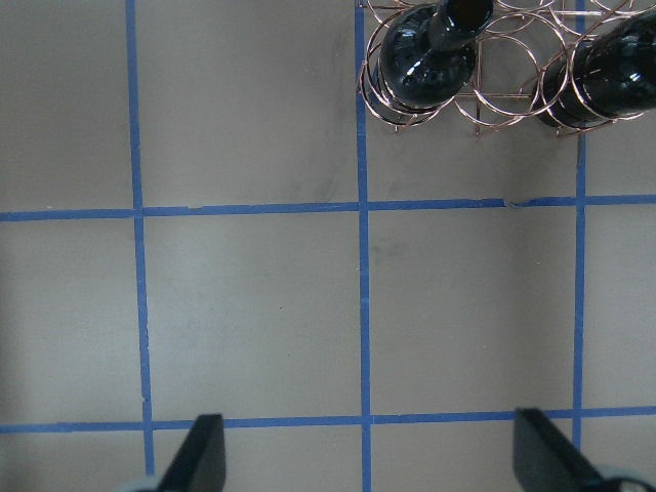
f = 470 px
For the fingertips to meet the bottle seen at (613, 69), what sideways, vertical and forward/back shift is required? No need to be exact. Reply in plain English.
=> Looks like 20 cm right, 17 cm up and 21 cm forward.
